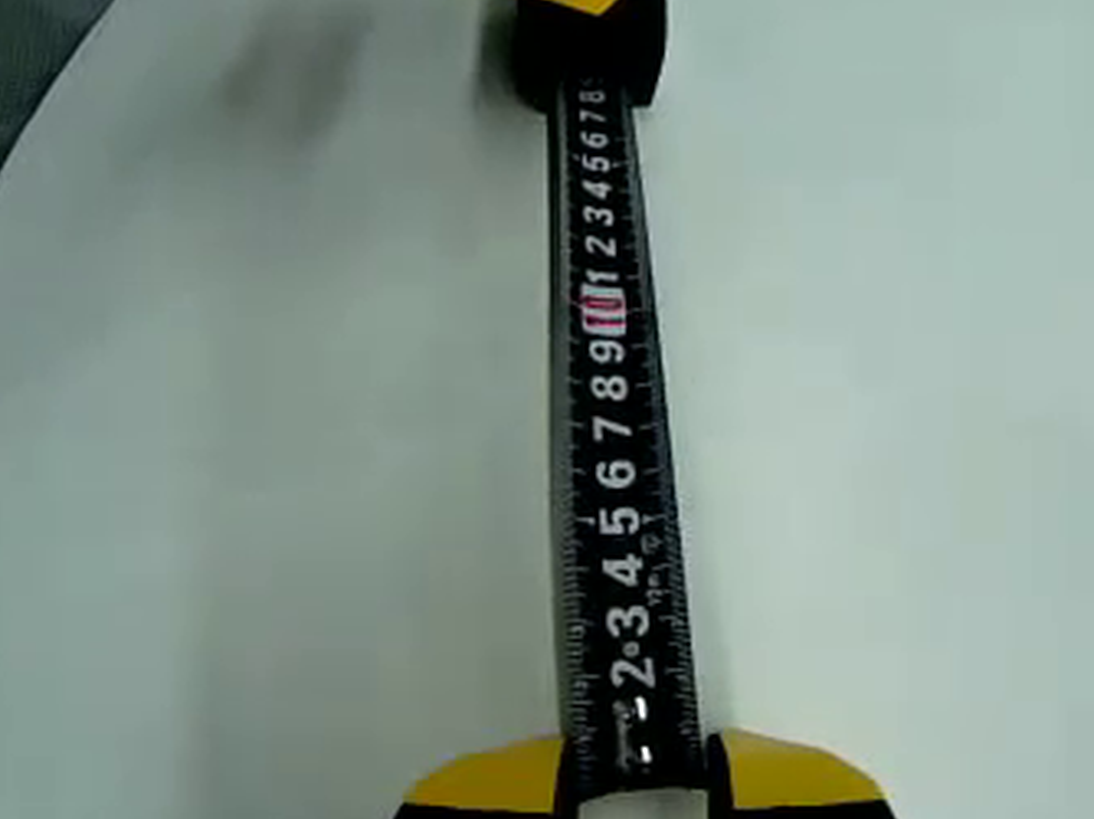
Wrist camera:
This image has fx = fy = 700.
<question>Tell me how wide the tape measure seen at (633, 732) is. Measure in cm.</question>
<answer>2.2 cm</answer>
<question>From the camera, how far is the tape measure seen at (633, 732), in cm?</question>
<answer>11.0 cm</answer>
